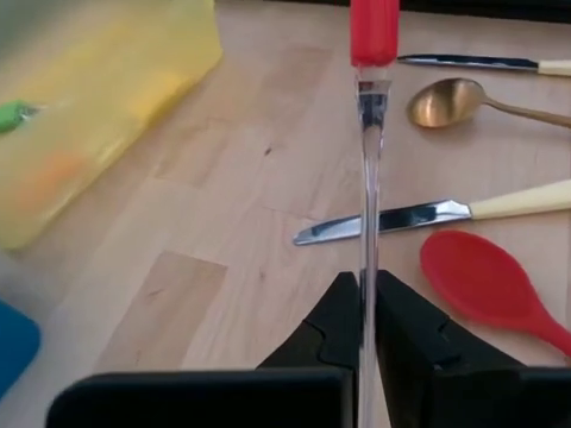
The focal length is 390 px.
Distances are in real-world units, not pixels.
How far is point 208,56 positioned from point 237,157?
125mm

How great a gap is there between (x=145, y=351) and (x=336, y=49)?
278mm

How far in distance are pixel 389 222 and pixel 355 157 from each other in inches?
2.33

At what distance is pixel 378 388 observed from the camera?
18.2 cm

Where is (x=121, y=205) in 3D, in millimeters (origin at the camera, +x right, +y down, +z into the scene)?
(-115, -6, 284)

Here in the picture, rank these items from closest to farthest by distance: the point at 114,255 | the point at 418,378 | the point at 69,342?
1. the point at 418,378
2. the point at 69,342
3. the point at 114,255

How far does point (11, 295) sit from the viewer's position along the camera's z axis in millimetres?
260

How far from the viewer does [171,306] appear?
232 millimetres

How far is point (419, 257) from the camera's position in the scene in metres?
0.215

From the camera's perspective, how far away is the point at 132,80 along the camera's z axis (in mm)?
325

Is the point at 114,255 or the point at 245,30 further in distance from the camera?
the point at 245,30

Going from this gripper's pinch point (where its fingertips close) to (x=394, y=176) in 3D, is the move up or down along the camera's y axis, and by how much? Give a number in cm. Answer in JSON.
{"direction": "up", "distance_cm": 4.5}

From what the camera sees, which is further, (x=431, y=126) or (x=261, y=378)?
(x=431, y=126)

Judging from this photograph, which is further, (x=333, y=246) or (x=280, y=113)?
(x=280, y=113)

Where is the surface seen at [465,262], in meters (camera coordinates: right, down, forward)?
(0.095, 0.025, 0.194)

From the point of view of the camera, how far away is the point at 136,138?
1.053ft

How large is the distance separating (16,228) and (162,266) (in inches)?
4.64

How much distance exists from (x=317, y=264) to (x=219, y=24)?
0.948ft

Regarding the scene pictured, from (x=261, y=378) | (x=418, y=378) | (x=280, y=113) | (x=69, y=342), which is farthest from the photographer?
(x=280, y=113)

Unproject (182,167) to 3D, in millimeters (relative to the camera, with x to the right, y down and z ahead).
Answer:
(-75, -35, 293)

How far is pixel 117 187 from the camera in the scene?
0.968ft

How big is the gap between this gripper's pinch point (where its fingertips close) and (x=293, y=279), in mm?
119

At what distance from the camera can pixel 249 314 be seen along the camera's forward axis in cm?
21.8

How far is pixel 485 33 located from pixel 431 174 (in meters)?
0.161

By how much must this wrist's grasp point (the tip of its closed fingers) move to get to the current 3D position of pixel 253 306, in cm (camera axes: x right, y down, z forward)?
(-3.8, 3.2, 11.3)

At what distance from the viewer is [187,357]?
0.696 feet

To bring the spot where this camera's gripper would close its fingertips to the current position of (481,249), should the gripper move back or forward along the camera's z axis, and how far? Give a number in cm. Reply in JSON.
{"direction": "forward", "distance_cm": 8.7}
